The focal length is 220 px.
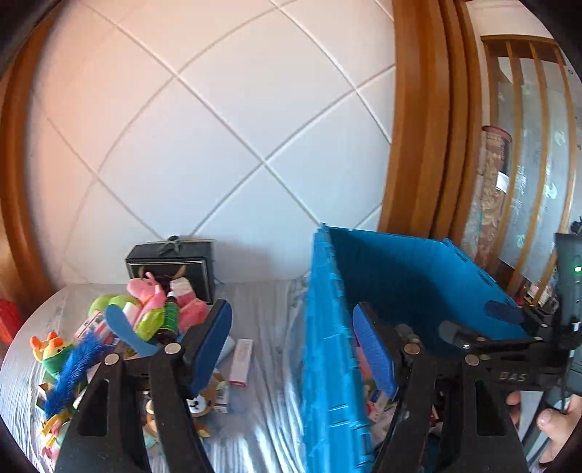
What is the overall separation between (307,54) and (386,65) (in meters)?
0.308

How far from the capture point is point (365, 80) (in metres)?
0.583

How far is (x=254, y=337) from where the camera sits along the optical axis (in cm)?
56.4

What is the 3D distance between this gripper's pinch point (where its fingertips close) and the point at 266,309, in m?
0.570

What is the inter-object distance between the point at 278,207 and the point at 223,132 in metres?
0.298

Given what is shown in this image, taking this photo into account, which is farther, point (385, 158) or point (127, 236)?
point (385, 158)

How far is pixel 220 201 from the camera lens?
664 mm

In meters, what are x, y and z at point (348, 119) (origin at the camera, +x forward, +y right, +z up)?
(0.640, 0.196, 0.418)

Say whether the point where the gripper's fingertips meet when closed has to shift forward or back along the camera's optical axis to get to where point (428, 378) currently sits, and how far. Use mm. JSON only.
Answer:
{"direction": "back", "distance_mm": 75}

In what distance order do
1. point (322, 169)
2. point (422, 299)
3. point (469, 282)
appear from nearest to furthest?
1. point (469, 282)
2. point (422, 299)
3. point (322, 169)

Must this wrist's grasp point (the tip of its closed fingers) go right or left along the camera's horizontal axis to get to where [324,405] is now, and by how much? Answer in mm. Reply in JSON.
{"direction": "right", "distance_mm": 33}

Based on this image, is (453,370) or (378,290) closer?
(453,370)

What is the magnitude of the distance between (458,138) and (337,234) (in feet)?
2.091

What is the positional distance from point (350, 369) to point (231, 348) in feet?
1.339

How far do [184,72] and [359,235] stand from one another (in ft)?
2.291

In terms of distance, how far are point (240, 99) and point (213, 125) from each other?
0.367 ft

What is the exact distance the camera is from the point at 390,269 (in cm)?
57.7

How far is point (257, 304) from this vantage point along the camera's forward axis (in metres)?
0.690

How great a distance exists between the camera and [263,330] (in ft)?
1.934

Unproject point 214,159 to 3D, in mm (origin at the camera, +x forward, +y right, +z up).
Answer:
(606, -224, 257)

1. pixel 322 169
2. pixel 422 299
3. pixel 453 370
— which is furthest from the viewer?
pixel 322 169

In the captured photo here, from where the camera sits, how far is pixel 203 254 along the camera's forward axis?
60.9 cm

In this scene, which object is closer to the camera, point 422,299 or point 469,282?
point 469,282

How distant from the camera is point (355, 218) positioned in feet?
2.637

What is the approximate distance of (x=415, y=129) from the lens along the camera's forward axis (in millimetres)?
584

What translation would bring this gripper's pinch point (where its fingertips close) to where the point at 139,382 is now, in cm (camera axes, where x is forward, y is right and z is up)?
(-7.1, -5.8, -1.8)

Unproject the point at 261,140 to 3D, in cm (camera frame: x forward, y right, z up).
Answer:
(61.5, -8.4, 31.6)
